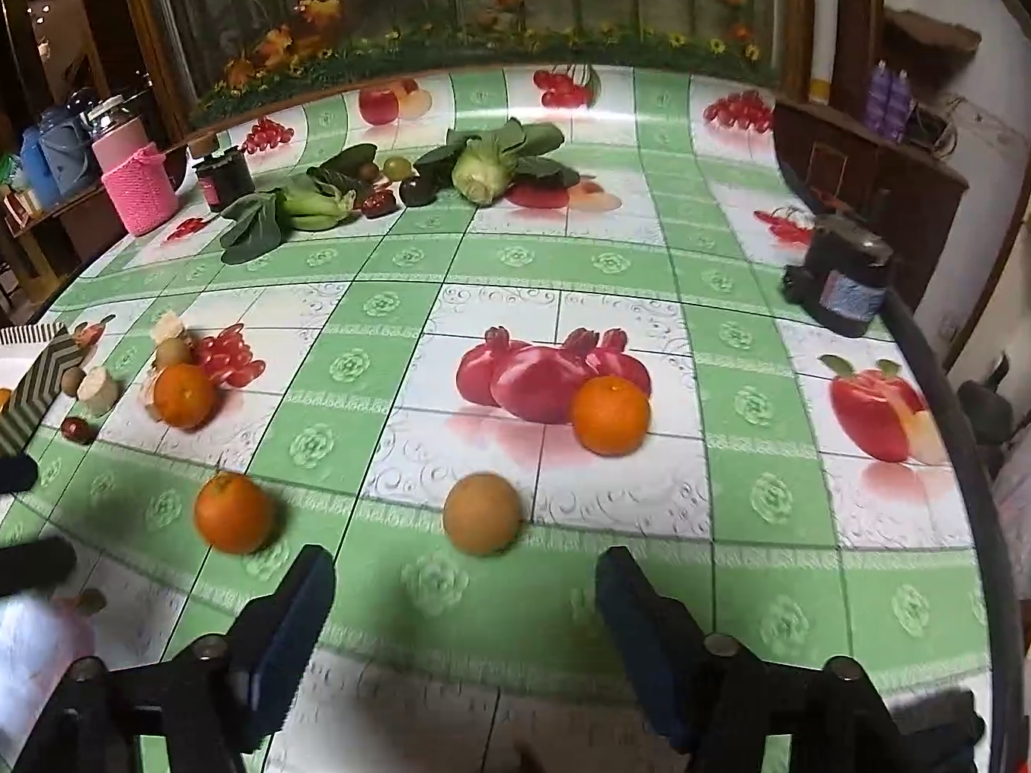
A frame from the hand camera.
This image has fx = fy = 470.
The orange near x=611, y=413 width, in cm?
approximately 3.0 cm

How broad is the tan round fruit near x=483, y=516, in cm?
approximately 2.5 cm

